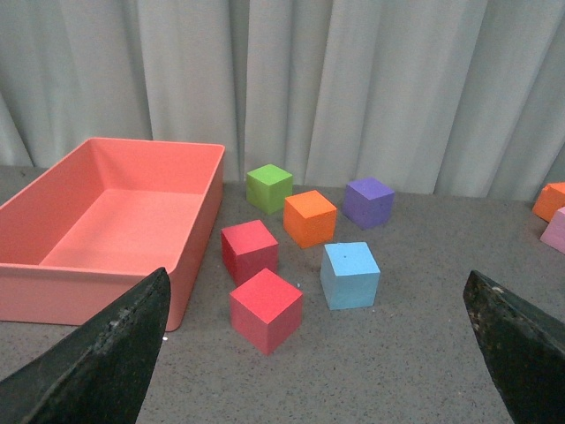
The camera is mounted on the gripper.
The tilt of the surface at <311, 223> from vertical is 1°.
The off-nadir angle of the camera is 57°.
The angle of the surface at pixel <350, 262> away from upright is 89°.
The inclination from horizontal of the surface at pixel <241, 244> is 2°.
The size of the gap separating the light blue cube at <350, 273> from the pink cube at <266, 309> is 48 mm.
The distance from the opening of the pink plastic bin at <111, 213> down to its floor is 97 mm.
